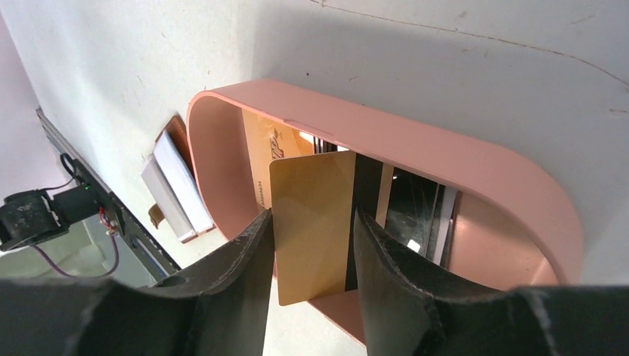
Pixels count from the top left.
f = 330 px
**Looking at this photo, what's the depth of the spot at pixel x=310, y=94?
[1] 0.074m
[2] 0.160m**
[2] 0.160m

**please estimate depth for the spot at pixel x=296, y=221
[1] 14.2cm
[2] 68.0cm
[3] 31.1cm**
[1] 14.2cm

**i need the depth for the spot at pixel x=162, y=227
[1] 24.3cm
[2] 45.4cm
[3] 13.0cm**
[2] 45.4cm

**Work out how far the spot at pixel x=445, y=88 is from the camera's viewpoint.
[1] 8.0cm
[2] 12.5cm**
[2] 12.5cm

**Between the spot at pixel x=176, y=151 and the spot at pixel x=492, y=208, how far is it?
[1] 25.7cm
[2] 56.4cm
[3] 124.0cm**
[1] 25.7cm

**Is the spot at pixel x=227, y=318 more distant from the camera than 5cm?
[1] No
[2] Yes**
[2] Yes

